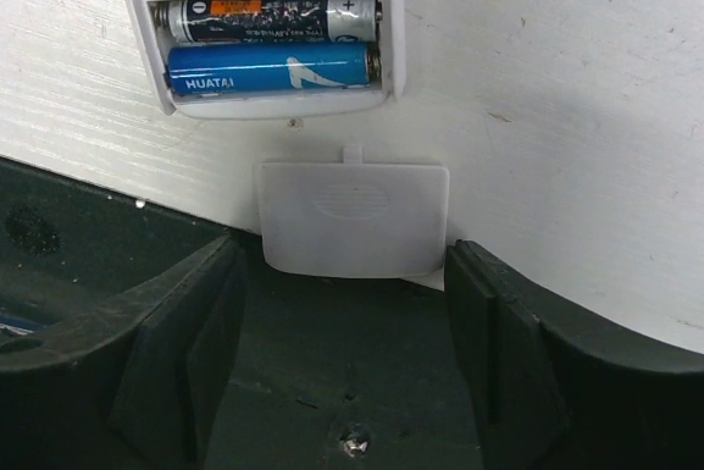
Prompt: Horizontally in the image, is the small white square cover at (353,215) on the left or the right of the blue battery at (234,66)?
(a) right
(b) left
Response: a

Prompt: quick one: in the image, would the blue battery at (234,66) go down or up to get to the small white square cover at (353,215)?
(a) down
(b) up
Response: a

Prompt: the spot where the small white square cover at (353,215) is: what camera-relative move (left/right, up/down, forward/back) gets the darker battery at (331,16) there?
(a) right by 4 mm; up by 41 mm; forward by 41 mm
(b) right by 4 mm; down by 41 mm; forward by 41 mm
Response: b

